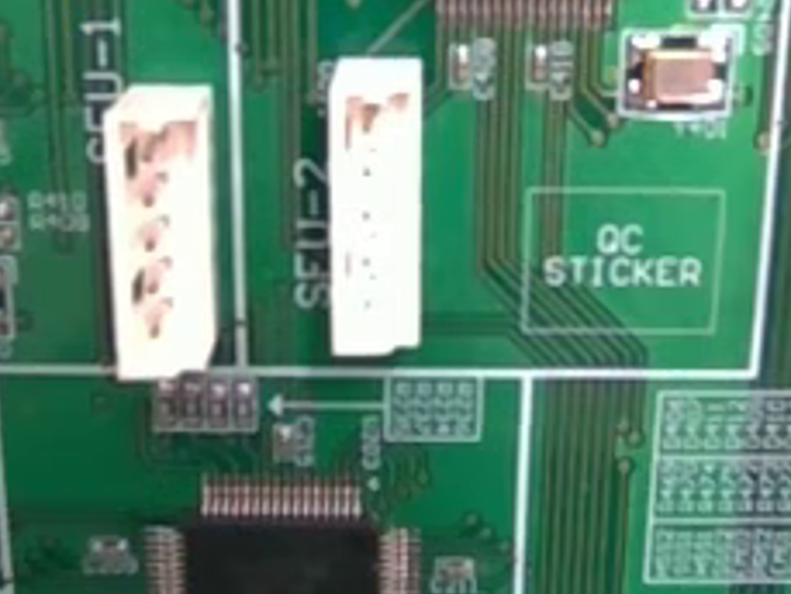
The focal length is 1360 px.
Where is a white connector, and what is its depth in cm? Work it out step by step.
Location: (371, 115)
Opposite edges: (376, 60), (376, 353)
Span in the image = 353 − 60 = 293 px
Actual span ≈ 1.3 cm
Depth = focal length × actual span / span in the image = 1360 × 1.3 / 293 = 6.0 cm
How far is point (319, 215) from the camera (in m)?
0.06
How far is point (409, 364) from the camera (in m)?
0.07
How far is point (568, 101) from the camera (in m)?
0.06
